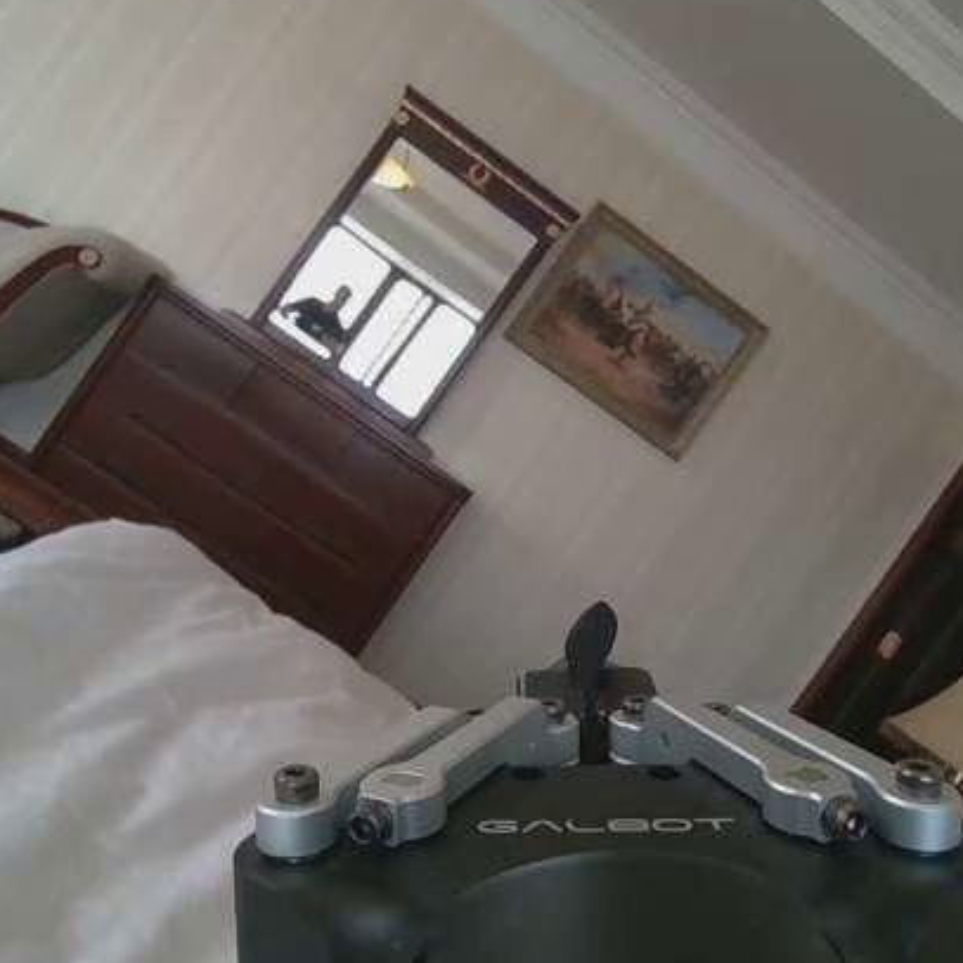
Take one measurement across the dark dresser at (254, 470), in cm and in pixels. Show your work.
Real size: about 112.1 cm
Edges: (95, 364), (410, 574)
Size in pixels = sqrt((410 - 95)^2 + (574 - 364)^2) = 379 px
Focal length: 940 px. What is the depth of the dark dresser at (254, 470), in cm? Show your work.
Distance = focal length * real size / size in pixels = 940 * 112.1 / 379 = 278.0 cm
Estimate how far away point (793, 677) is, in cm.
362.4
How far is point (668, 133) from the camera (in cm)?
338.1
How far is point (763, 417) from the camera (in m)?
3.52
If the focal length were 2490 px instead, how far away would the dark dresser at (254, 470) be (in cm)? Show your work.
Distance = focal length * real size / size in pixels = 2490 * 112.1 / 379 = 736.5 cm
